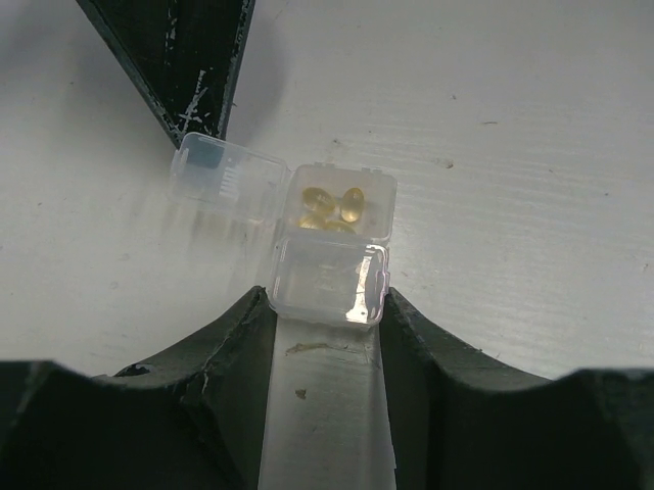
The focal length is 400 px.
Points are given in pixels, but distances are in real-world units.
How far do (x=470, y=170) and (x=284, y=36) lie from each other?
0.378 feet

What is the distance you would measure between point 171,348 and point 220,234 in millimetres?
84

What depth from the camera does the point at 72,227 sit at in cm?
17.0

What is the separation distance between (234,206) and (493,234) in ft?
0.350

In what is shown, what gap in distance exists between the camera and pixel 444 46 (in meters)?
0.196

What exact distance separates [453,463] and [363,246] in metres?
0.090

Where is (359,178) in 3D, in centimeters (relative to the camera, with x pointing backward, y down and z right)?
(-17.1, -3.0, 1.3)

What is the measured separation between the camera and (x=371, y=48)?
0.646ft

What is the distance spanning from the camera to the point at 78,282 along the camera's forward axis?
16.2 centimetres

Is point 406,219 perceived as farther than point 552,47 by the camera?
No

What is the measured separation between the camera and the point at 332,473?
0.136m

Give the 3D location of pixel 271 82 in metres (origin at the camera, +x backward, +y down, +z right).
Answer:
(-0.192, -0.080, -0.027)

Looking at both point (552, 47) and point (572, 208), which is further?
point (552, 47)

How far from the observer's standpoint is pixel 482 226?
0.165 m

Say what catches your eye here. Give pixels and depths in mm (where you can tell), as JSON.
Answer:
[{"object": "bench", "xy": [531, 153], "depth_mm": 175}, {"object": "pills", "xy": [332, 207], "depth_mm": 164}, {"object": "clear container", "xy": [329, 281]}]

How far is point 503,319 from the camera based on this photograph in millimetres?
152

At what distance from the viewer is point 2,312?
0.158 meters

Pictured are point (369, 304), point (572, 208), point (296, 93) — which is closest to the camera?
point (369, 304)
